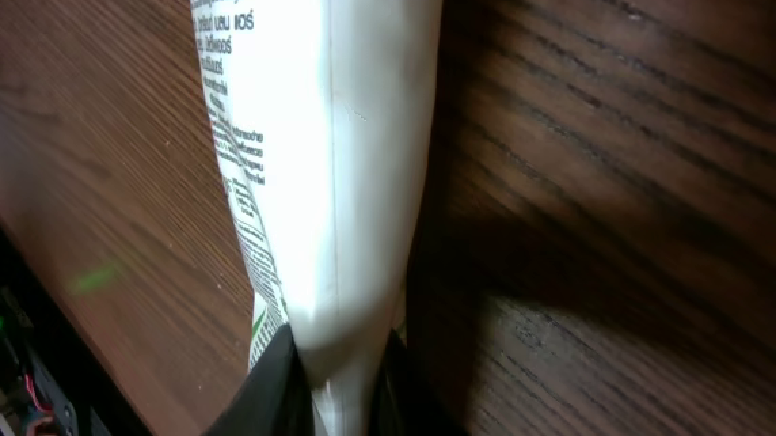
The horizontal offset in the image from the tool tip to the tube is 0.3 cm left.
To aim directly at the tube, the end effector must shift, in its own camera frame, up.
